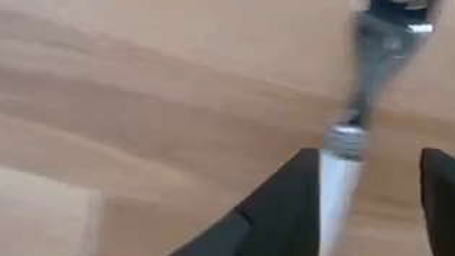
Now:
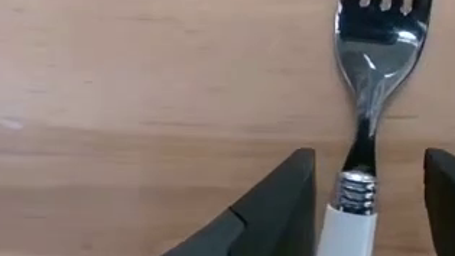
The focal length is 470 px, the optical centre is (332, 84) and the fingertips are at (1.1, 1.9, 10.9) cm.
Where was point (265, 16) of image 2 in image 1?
out of view
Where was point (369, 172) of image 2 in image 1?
[363, 128]
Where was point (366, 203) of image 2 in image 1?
[356, 152]
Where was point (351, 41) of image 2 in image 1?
[370, 19]
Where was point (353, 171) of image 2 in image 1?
[350, 126]
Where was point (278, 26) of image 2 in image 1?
out of view
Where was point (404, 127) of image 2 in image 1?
[400, 100]
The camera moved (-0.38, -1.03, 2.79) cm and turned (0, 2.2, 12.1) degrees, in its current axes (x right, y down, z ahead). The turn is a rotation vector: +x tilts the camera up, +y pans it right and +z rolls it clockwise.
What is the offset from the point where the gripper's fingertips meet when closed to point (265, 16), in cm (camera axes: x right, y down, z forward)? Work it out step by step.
Same point in image 1: out of view, so can't triangulate
Estimated depth ≈ 12.8 cm
Right of the camera = (x - centre x) * depth / focal length = (265 - 332) * 12.8 / 470 = -1.8 cm
Down from the camera = (y - centre y) * depth / focal length = (16 - 84) * 12.8 / 470 = -1.9 cm
Offset = (right, down, depth) - fingertips = (-1.8, -1.9, 12.8) - (1.1, 1.9, 10.9) = (-2.9, -3.8, 1.9) cm
Is that point where the fingertips would close? no
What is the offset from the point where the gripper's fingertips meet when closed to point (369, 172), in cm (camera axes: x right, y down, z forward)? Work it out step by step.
Same point in image 1: (363, 128)
Lens distortion: small
Corrected for the turn = (363, 128) rotated by (0, -2.2, -12.1) degrees = (354, 122)
Parallax in y = 122 - 172 = -50 px
Pixels from centre = 122 - 84 = 38 px
Depth = (focal length * move down - pixels from centre * move ahead) / parallax = (470 * (-1.03) - 38 * 2.79) / (-50) = (-484.1 - 106.02) / (-50) = -590.12 / (-50) = 11.8 cm
Right of the camera = (x - centre x) * depth / focal length = (369 - 332) * 11.8 / 470 = 0.9 cm
Down from the camera = (y - centre y) * depth / focal length = (172 - 84) * 11.8 / 470 = 2.2 cm
Offset = (right, down, depth) - fingertips = (0.9, 2.2, 11.8) - (1.1, 1.9, 10.9) = (-0.2, 0.3, 0.9) cm
Is that point where the fingertips would close? maybe
